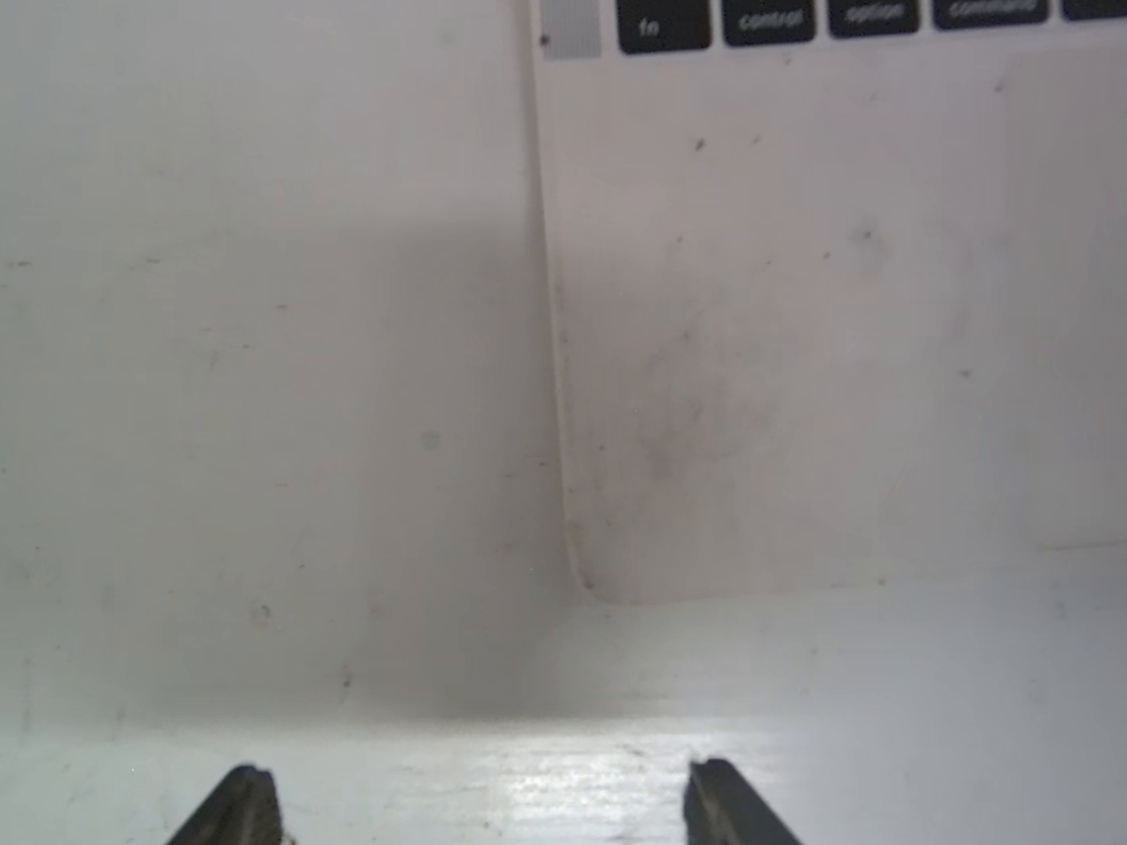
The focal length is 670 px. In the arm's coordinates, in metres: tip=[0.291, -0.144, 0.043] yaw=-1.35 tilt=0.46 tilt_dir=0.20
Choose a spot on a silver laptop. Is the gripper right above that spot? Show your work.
Silver laptop: at (996, 110)
Where the gripper would land: (484, 690)
Offset right in the image ≈ 0.093 m
Offset up in the image ≈ 0.102 m
Image right, in the arm's axes = (cos(yaw), sin(yaw)) = (cos(-1.35), sin(-1.35)) = (0.219, -0.976)
Image up, in the arm's axes = (-sin(yaw), cos(yaw)) = (0.976, 0.219)
Move = offset right * image right + offset up * image up = 0.093 * (0.219, -0.976) + 0.102 * (0.976, 0.219) = (0.120, -0.068) m
Target = tip + move = (0.291, -0.144) + (0.120, -0.068) = (0.411, -0.212) m
Distance to move = sqrt(0.120^2 + (-0.068)^2) = 0.138 m
Lined up (within 0.02 m)? 0.138 >= 0.02, so no
